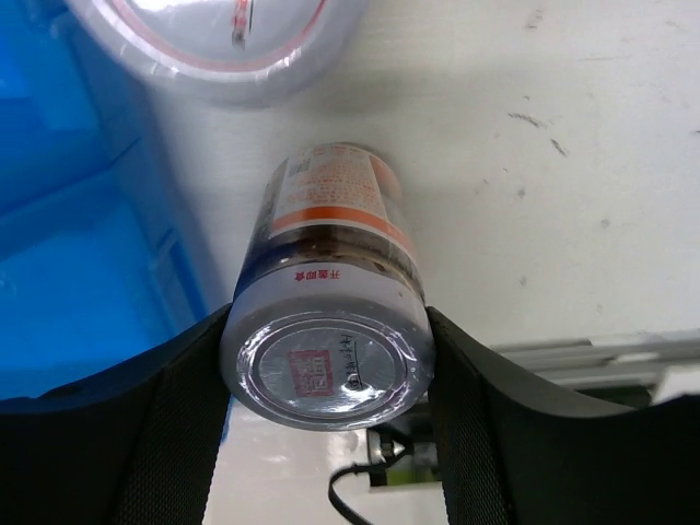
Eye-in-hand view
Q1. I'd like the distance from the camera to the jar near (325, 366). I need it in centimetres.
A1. 11.6 centimetres

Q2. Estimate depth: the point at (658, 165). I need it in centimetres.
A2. 20.2 centimetres

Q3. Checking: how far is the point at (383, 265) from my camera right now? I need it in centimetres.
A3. 11.7 centimetres

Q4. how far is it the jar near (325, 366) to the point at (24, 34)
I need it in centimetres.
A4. 12.2 centimetres

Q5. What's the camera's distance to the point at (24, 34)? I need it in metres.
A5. 0.115 metres

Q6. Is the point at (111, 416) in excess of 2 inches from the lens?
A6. yes

